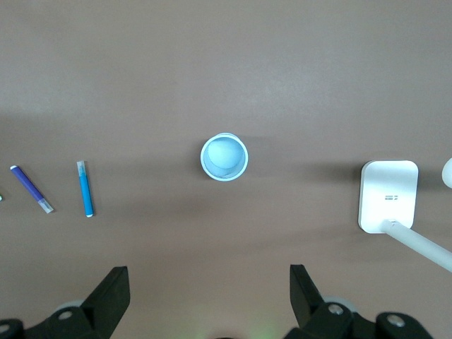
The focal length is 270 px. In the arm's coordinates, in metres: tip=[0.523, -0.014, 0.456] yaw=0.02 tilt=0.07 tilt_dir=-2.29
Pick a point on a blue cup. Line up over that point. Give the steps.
Blue cup: at (223, 153)
Spot straight below the gripper: (229, 164)
Offset right in the image ≈ -0.014 m
Offset up in the image ≈ 0.024 m
Image right, in the arm's axes = (cos(yaw), sin(yaw)) = (cos(0.02), sin(0.02)) = (1.000, 0.020)
Image up, in the arm's axes = (-sin(yaw), cos(yaw)) = (-0.020, 1.000)
Move = offset right × image right + offset up × image up = -0.014 × (1.000, 0.020) + 0.024 × (-0.020, 1.000) = (-0.014, 0.024) m
Goal = tip + move = (0.523, -0.014) + (-0.014, 0.024) = (0.509, 0.010) m
Length of the move = √((-0.014)² + 0.024²) = 0.028 m
Lined up before moving (within 0.02 m)? 0.028 ≥ 0.02, so no
